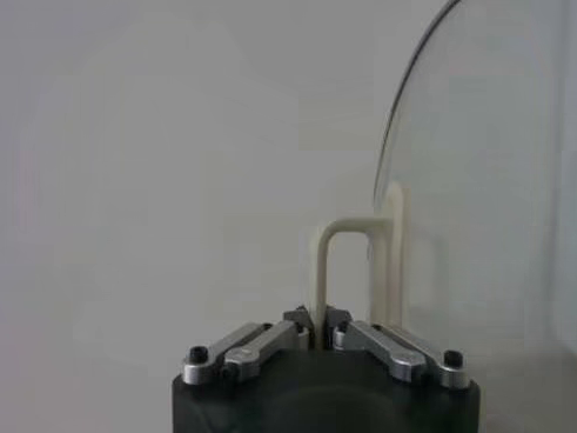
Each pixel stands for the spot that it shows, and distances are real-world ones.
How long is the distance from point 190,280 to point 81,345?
23.1cm

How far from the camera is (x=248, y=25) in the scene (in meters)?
0.541

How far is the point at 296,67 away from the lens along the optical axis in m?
0.542

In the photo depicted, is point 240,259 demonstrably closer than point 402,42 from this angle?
No

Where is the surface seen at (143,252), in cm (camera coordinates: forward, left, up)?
(61.4, 22.7, -5.6)

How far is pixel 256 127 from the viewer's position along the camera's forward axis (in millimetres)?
561

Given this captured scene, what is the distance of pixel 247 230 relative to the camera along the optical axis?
1.929 feet

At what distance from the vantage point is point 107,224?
0.615m

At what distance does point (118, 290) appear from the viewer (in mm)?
630

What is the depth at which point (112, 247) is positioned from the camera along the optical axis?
61.9cm

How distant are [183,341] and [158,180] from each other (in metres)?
0.262

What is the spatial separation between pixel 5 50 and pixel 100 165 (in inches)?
8.62

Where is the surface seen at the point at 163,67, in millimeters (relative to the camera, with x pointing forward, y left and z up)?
(565, 180, 215)

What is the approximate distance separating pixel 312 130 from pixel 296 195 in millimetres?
97

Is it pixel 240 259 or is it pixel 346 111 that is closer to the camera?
pixel 346 111

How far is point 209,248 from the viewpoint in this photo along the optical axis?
23.63 inches

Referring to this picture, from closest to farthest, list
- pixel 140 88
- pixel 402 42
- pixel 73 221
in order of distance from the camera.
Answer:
pixel 402 42 → pixel 140 88 → pixel 73 221
